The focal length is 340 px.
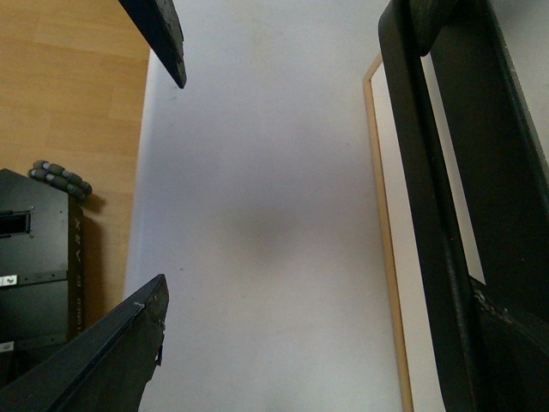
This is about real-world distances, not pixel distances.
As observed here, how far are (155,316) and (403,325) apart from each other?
7.92 inches

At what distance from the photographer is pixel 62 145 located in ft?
3.199

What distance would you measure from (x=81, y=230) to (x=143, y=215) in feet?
2.457

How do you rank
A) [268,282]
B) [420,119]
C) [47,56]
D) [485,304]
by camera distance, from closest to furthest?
[485,304], [420,119], [268,282], [47,56]

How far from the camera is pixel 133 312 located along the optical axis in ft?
0.264

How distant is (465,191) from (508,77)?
3.4 centimetres

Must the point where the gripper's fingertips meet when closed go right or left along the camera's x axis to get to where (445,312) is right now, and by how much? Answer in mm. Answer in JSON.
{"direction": "right", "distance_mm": 37}

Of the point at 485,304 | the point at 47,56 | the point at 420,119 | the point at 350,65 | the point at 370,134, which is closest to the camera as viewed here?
the point at 485,304

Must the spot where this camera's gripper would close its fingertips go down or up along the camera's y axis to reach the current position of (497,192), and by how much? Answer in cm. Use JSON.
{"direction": "up", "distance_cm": 2.7}

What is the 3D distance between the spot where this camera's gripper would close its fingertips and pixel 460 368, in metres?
0.045

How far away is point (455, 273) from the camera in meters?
0.088

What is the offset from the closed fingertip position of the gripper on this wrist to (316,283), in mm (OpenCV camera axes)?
(23, 32, 154)

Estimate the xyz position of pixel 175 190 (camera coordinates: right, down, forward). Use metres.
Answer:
(-0.074, -0.015, 0.254)

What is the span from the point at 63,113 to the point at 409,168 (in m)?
1.151

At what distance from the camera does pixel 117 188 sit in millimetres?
984

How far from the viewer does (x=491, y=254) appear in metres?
0.094

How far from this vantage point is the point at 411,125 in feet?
0.357

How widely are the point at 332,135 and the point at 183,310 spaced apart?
18.8 centimetres

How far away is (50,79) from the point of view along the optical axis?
1.027 meters

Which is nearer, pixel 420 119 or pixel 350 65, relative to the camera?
pixel 420 119

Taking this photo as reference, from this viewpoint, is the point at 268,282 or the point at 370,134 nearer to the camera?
the point at 268,282

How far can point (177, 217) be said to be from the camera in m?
0.248

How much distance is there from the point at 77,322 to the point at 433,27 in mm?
889

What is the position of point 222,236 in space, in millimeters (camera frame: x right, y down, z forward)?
(-38, 19, 250)

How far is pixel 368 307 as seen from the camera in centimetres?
25.7

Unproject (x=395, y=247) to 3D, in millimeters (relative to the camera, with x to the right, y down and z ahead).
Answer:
(91, 28, 256)
